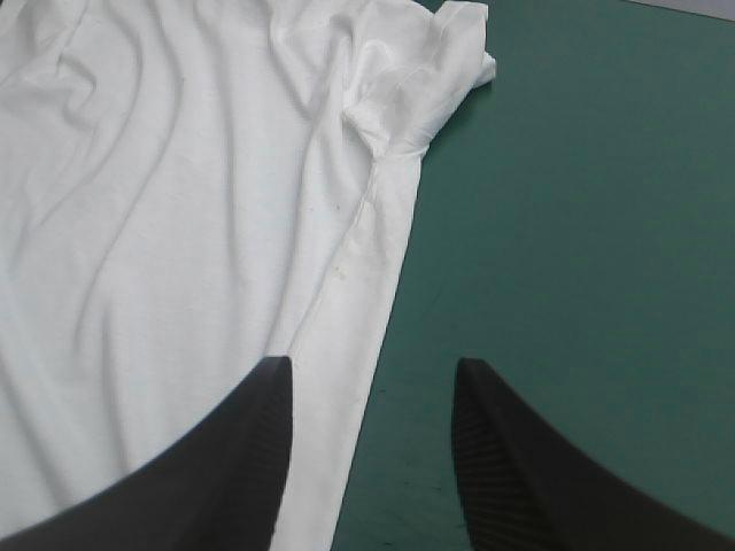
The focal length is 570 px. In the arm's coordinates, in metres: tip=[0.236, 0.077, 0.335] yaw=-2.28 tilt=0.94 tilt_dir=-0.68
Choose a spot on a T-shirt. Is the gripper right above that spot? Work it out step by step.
T-shirt: pixel (172, 172)
Where the gripper would land: (383, 539)
Gap right in the picture ≈ -0.179 m
Gap up in the picture ≈ 0.277 m
Picture right, in the arm's axes = (cos(yaw), sin(yaw)) = (cos(-2.28), sin(-2.28)) = (-0.651, -0.759)
Picture up, in the arm's axes = (-sin(yaw), cos(yaw)) = (0.759, -0.651)
Move = gap right × picture right + gap up × picture up = -0.179 × (-0.651, -0.759) + 0.277 × (0.759, -0.651) = (0.327, -0.044) m
New position = tip + move = (0.236, 0.077) + (0.327, -0.044) = (0.563, 0.033) m
Length of the move = √(0.327² + (-0.044)²) = 0.330 m
Lined up (within 0.02 m)? 0.330 ≥ 0.02, so no
